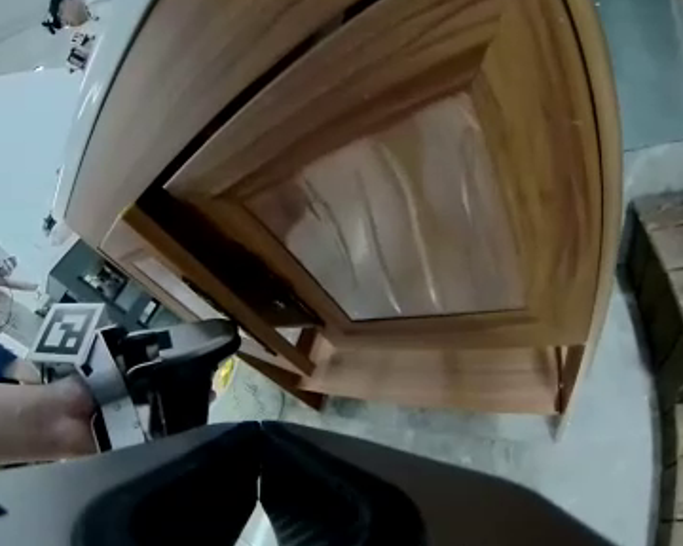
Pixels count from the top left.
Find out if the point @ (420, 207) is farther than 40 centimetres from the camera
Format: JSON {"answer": false}
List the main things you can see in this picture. Wooden furniture with a paneled door, a hand-held gripper with a square black-and-white marker, a person's arm, a pale floor
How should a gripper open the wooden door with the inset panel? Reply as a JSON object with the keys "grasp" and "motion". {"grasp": "hold the handle or the free edge of the door, not the inset panel", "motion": "pull gently and follow the arc of the hinge"}
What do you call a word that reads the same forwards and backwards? A palindrome
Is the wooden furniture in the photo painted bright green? No, it has a brown wood finish.
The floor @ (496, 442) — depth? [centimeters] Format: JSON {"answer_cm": 51.6}
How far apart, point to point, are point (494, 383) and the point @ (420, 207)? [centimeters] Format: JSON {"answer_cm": 43.3}
